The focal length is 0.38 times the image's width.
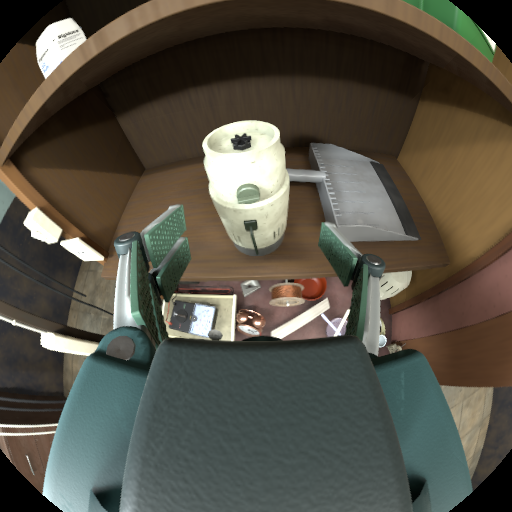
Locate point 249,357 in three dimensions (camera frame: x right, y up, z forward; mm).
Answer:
(-1, -13, 22)

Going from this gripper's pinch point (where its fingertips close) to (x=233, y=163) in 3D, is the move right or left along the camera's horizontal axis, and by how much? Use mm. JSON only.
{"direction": "left", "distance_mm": 19}

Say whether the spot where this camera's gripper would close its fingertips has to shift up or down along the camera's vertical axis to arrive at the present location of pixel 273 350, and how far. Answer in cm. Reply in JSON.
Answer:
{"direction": "down", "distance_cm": 2.9}

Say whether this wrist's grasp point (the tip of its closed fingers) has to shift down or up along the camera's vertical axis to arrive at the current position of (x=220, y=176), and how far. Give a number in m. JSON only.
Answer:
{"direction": "up", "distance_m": 0.062}

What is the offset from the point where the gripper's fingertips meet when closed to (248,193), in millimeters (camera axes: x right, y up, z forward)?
(-5, 45, 6)

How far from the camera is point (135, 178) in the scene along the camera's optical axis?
45.9cm

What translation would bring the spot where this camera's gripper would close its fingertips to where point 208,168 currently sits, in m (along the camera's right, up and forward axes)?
(-0.048, 0.075, 0.009)

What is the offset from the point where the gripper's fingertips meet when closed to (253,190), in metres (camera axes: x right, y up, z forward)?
(0.000, 0.047, 0.003)

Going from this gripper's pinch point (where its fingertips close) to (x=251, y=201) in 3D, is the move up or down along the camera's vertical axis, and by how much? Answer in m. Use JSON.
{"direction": "up", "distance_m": 0.037}

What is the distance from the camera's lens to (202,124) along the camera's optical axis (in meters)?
0.39

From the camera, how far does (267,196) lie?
204 millimetres

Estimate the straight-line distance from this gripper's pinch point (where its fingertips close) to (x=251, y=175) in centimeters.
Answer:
6.0

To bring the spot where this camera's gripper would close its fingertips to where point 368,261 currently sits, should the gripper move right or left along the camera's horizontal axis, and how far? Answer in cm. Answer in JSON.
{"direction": "right", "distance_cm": 7.9}

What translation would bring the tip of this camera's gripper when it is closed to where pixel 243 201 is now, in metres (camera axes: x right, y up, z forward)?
(-0.010, 0.037, 0.008)

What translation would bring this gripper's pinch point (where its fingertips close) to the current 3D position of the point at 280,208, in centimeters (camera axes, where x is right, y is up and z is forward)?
(3.2, 4.2, 5.5)

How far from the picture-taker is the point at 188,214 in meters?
0.38

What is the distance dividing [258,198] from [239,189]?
20 mm

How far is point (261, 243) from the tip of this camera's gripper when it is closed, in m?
0.10

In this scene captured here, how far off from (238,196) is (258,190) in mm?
21

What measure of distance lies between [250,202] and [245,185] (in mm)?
21
